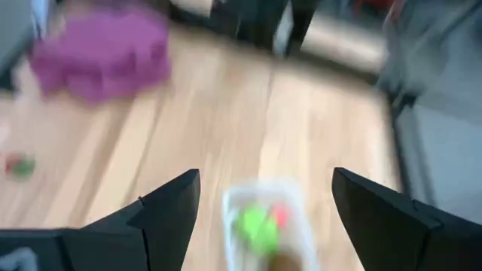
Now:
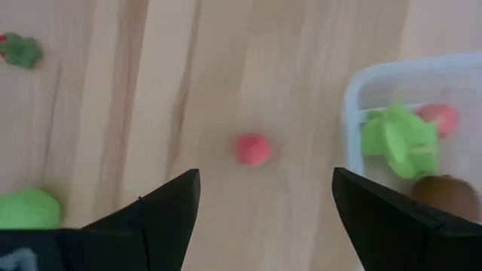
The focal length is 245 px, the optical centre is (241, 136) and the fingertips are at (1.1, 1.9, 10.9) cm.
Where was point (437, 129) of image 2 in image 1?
[275, 224]
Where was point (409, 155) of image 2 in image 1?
[260, 238]
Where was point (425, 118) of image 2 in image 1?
[268, 216]
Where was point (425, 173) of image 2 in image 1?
[272, 251]
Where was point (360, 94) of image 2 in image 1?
[229, 201]
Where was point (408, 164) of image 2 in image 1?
[260, 243]
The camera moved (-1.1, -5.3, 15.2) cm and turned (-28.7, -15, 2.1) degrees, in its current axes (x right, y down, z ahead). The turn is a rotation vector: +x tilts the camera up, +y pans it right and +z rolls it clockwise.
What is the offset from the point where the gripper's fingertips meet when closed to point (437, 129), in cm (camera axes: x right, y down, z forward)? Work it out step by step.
Match in image 1: (275, 224)
Lens distortion: small
With the camera's turn undone = (275, 224) rotated by (28.7, 15, -2.1) degrees = (343, 96)
Parallax in x = 343 - 437 = -94 px
Pixels from centre = 343 - 241 = 102 px
Depth = (focal length * move right - pixels from centre * move ahead) / parallax = (245 * (-1.1) - 102 * 15.2) / (-94) = (-269.5 - 1550.4) / (-94) = -1819.9 / (-94) = 19.4 cm
Right of the camera ≈ 15.7 cm
Down from the camera ≈ -0.6 cm
Offset = (right, down, depth) - fingertips = (15.7, -0.6, 19.4) - (1.1, 1.9, 10.9) = (14.6, -2.5, 8.5) cm
If I closed now, would that point be between the fingertips? no
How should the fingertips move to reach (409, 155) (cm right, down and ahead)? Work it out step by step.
Match in image 1: (260, 238)
Lens distortion: small
With the camera's turn undone = (260, 238) rotated by (28.7, 15, -2.1) degrees = (326, 109)
Parallax in x = 326 - 409 = -83 px
Pixels from centre = 326 - 241 = 85 px
Depth = (focal length * move right - pixels from centre * move ahead) / parallax = (245 * (-1.1) - 85 * 15.2) / (-83) = (-269.5 - 1292) / (-83) = -1561.5 / (-83) = 18.8 cm
Right of the camera = (x - centre x) * depth / focal length = (409 - 241) * 18.8 / 245 = 12.9 cm
Down from the camera = (y - centre y) * depth / focal length = (155 - 136) * 18.8 / 245 = 1.5 cm
Offset = (right, down, depth) - fingertips = (12.9, 1.5, 18.8) - (1.1, 1.9, 10.9) = (11.8, -0.4, 7.9) cm
If I closed now, would that point be between the fingertips? no
